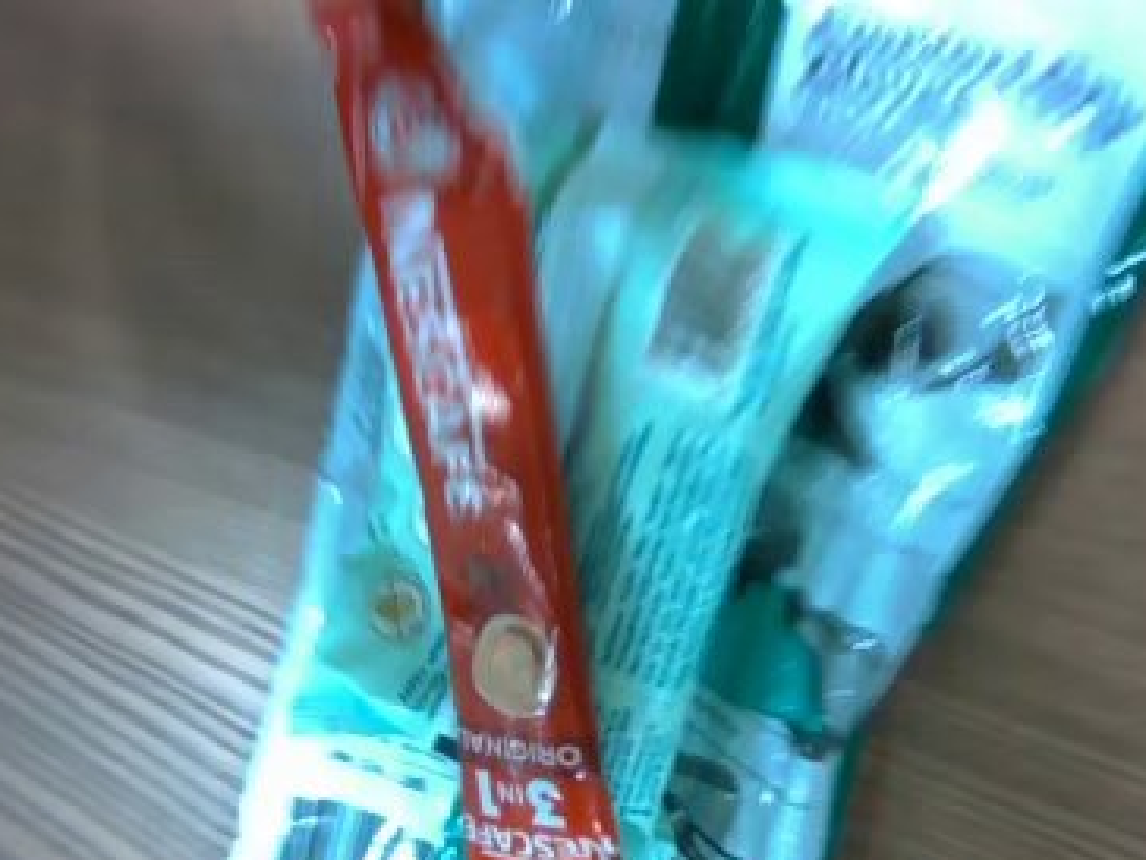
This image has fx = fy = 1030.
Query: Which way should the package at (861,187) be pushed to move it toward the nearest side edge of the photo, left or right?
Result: Right.
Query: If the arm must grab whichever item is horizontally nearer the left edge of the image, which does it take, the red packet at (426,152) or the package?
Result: The red packet.
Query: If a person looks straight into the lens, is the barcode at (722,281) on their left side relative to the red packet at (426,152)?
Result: Yes.
